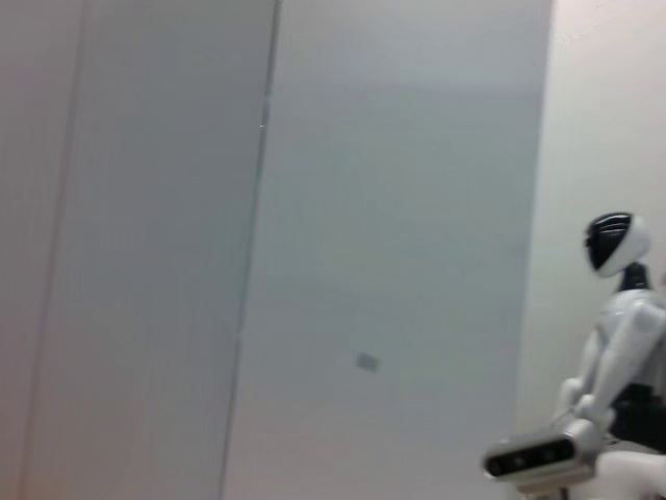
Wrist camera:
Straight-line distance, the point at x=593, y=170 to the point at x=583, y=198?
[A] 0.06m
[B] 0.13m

B

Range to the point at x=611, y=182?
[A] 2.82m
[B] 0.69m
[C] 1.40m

A

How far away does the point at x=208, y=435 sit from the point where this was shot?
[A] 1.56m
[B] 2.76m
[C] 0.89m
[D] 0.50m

C

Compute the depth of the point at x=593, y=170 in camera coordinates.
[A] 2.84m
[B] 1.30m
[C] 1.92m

A

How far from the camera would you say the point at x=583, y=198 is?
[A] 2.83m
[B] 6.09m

A

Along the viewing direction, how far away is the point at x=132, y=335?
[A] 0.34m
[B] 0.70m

B

